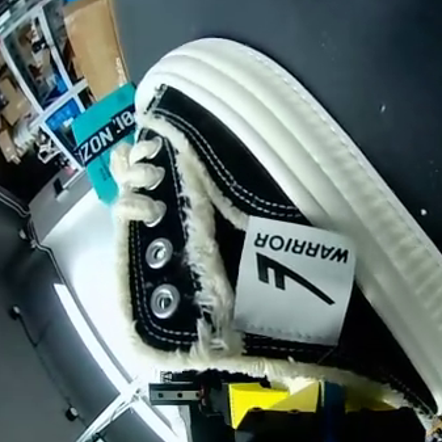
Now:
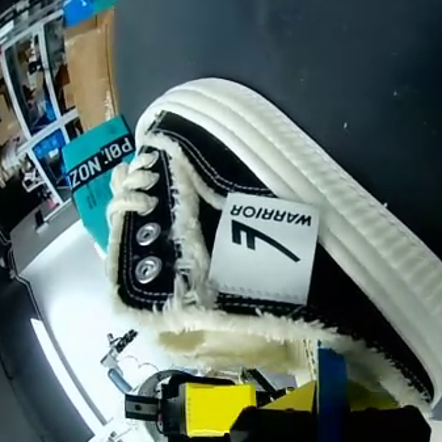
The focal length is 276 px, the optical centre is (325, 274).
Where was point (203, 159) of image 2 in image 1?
[216, 157]
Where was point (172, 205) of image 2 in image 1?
[183, 217]
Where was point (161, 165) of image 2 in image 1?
[167, 158]
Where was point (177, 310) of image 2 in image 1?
[204, 355]
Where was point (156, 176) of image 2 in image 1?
[161, 171]
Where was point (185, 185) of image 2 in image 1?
[197, 193]
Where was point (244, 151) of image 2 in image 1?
[267, 145]
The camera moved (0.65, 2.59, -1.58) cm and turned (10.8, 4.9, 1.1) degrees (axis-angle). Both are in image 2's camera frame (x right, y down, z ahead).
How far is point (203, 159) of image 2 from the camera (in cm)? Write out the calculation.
Same point in image 1: (216, 157)
Lens distortion: too large to triangulate
Estimated depth ~ 10.8 cm
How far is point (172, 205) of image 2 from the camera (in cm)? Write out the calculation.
Same point in image 1: (183, 217)
Lens distortion: too large to triangulate
Estimated depth ~ 10.1 cm
